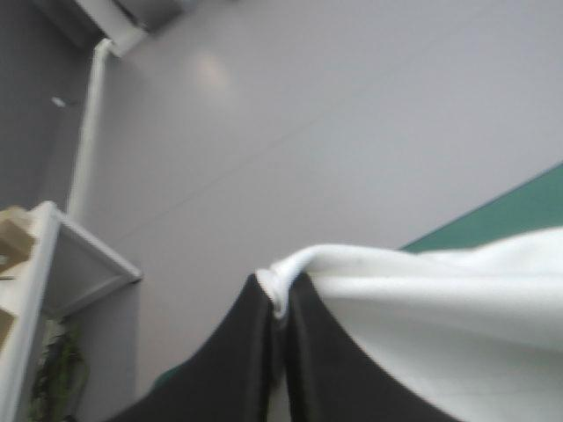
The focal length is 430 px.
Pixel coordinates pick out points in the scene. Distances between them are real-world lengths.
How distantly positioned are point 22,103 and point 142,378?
10.214 ft

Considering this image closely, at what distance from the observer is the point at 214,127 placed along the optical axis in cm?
284.2

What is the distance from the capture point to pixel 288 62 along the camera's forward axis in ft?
9.469

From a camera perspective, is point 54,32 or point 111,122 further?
point 54,32

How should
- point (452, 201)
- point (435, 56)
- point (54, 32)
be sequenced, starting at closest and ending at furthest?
point (452, 201) → point (435, 56) → point (54, 32)

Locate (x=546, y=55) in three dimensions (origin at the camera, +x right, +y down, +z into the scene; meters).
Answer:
(1.071, -0.535, 1.753)

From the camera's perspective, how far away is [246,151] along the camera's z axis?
2444 mm

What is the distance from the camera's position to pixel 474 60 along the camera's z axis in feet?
6.405

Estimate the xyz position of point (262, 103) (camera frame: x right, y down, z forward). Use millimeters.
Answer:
(-98, -537, 2705)

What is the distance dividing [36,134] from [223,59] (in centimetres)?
179.6

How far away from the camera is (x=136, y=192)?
9.380 feet

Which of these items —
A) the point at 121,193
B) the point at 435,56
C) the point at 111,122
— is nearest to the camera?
the point at 435,56

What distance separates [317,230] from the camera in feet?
5.823

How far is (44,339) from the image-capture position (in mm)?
2458

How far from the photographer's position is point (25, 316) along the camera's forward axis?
1.555m

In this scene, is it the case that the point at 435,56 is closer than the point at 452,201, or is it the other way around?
the point at 452,201

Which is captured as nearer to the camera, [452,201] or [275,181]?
[452,201]

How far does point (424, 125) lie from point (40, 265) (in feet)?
5.483

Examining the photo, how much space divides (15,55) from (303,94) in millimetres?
3289

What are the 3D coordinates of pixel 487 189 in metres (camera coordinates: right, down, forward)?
(0.712, 0.000, 1.490)

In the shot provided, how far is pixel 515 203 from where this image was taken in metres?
0.616

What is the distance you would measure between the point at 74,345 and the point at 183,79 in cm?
229.6

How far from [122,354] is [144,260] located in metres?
0.507
